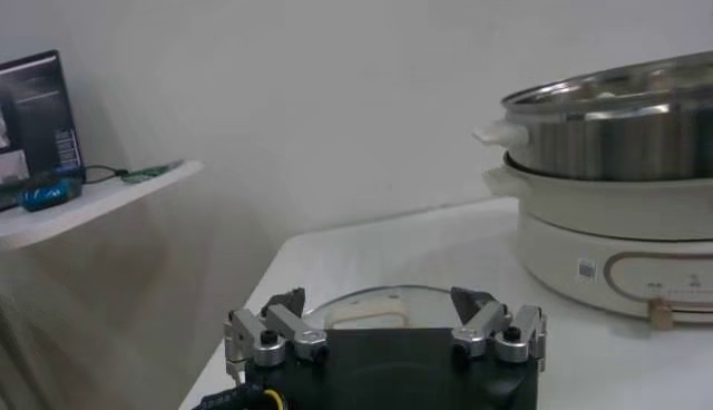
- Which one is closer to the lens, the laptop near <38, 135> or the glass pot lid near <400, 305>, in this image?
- The glass pot lid
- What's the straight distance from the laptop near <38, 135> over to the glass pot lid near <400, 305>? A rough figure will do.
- 79 centimetres
